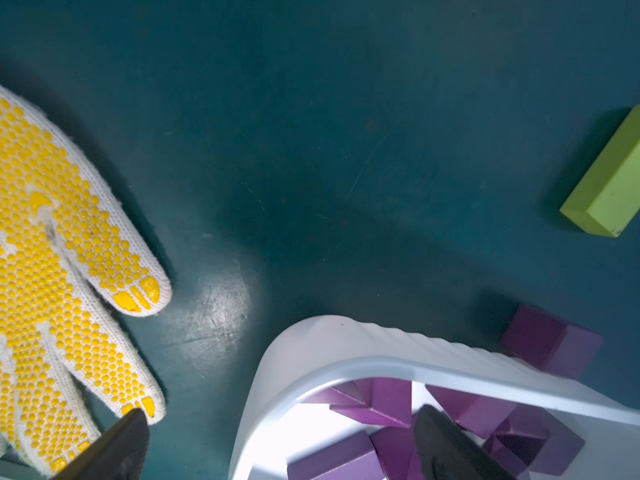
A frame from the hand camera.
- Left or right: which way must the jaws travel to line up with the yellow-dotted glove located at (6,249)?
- left
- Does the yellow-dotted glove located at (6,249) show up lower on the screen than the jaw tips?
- no
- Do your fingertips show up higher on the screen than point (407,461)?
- yes
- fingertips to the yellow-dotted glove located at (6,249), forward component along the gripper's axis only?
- 5.2cm
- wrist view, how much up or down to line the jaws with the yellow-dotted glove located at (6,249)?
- up 3.6cm
